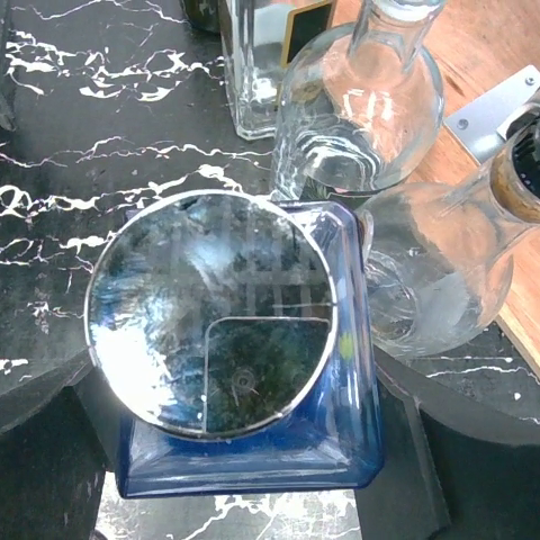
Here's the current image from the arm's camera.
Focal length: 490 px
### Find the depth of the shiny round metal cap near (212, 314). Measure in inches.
Approx. 3.7 in

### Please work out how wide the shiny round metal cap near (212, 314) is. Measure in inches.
Approx. 1.9 in

